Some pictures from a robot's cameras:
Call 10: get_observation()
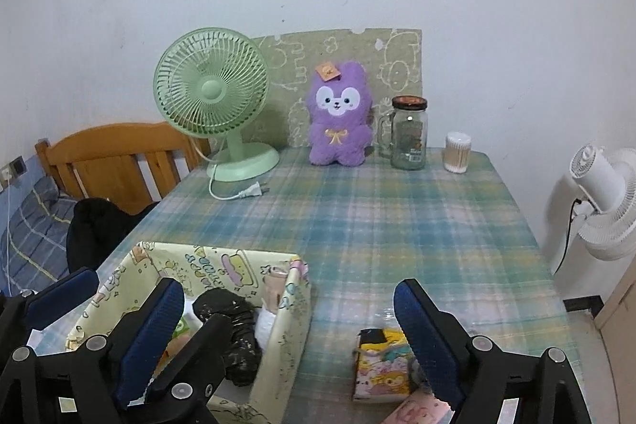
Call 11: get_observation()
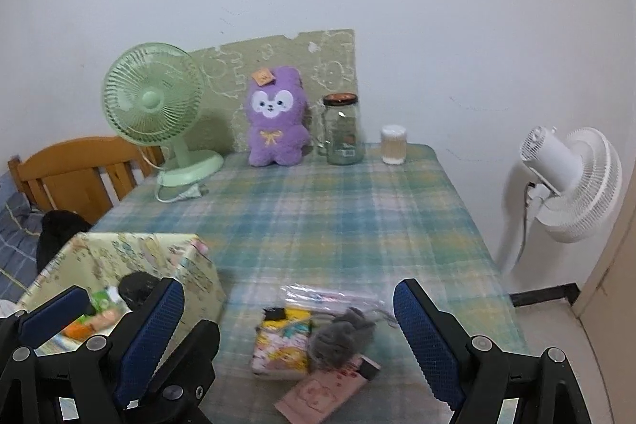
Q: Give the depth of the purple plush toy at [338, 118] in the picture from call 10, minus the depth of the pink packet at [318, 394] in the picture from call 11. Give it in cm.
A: 35
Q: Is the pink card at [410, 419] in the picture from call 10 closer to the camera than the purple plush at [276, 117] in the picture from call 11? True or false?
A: True
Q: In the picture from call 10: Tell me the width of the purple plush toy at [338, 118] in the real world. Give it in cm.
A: 12
